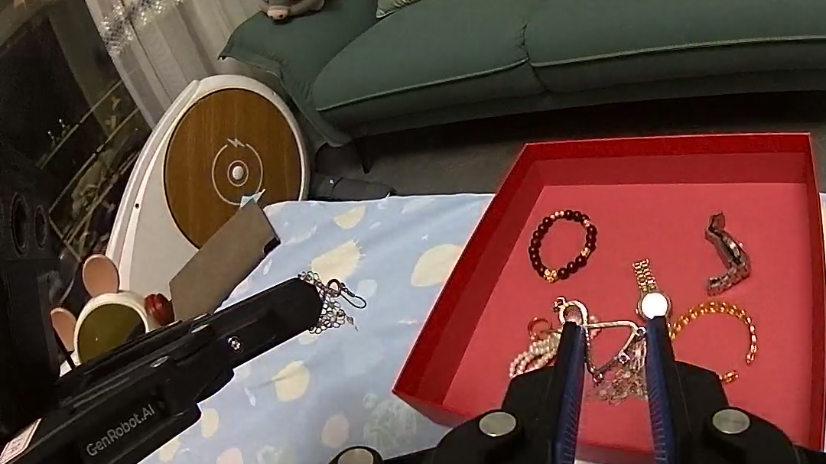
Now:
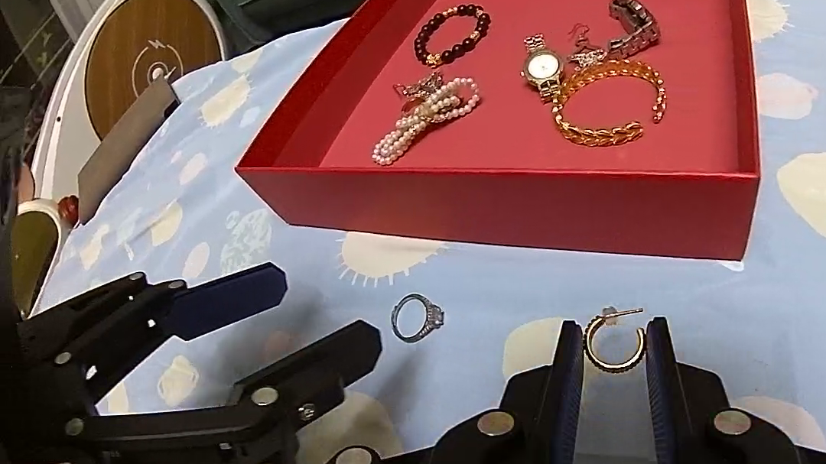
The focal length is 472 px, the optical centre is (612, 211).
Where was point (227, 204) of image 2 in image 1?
[360, 383]
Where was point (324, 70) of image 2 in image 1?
[455, 290]
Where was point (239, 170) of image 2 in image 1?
[397, 394]
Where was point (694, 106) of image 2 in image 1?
[778, 347]
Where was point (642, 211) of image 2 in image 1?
out of view
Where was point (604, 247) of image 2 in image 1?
out of view
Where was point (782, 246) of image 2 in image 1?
out of view
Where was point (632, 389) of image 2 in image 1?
out of view
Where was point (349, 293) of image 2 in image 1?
out of view
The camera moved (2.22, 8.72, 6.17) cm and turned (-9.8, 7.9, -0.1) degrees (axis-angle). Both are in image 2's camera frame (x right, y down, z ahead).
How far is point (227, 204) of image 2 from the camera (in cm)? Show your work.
In image 1: (360, 383)
Lens distortion: too large to triangulate
Depth: about 24.4 cm
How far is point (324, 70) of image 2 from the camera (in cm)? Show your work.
In image 1: (455, 290)
Lens distortion: too large to triangulate
Depth: about 23.6 cm
